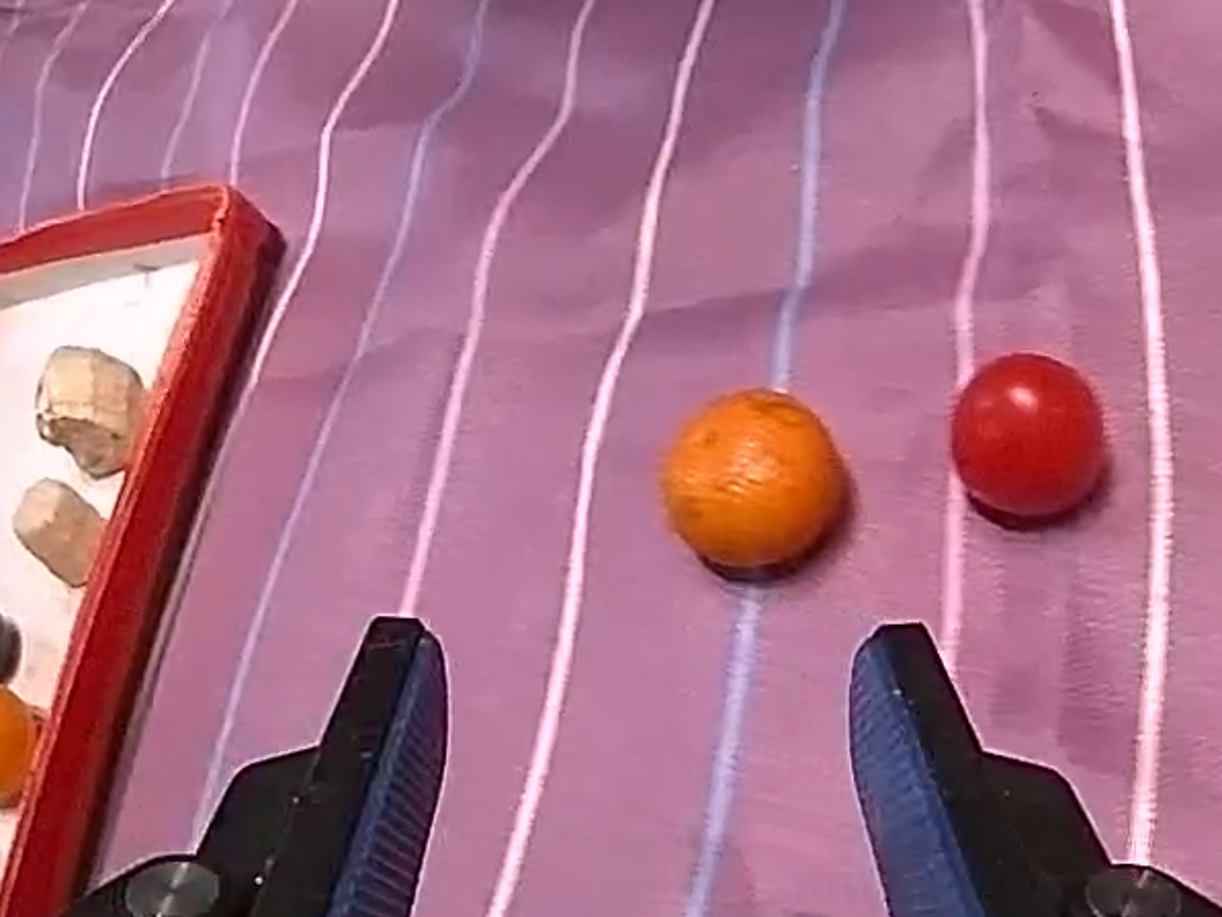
Question: Which edge of the image, left or right, should be trimmed inward to remove the orange fruit at [750, 479] while keeping the red tomato at [1028, 432]?
(a) right
(b) left
Answer: b

Question: In this photo, which way should my eyes move to go from the red tomato at [1028, 432] to the orange fruit at [750, 479], left or right?
(a) right
(b) left
Answer: b

